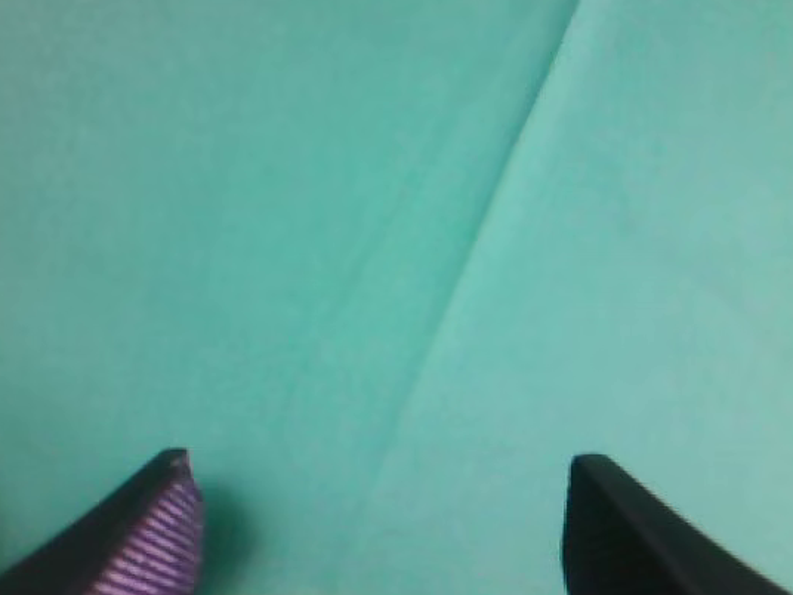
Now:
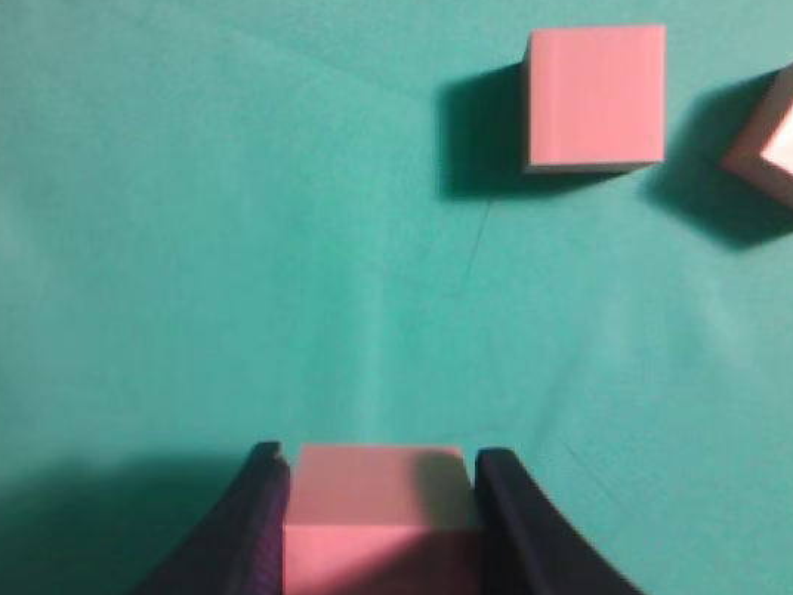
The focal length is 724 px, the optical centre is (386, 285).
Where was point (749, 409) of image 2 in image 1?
out of view
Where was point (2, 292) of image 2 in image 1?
out of view
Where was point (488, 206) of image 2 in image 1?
out of view
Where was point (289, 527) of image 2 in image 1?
moved
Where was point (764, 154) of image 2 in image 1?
out of view
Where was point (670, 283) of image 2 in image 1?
out of view
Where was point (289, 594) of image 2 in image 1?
moved
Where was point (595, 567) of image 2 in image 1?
on the gripper
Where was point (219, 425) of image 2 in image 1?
out of view
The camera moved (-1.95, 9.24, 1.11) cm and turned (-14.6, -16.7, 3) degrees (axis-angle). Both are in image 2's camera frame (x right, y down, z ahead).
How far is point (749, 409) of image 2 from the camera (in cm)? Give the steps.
In image 1: out of view, so can't triangulate
Estimated depth: about 19.7 cm
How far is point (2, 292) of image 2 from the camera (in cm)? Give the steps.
In image 1: out of view, so can't triangulate
Estimated depth: about 22.2 cm
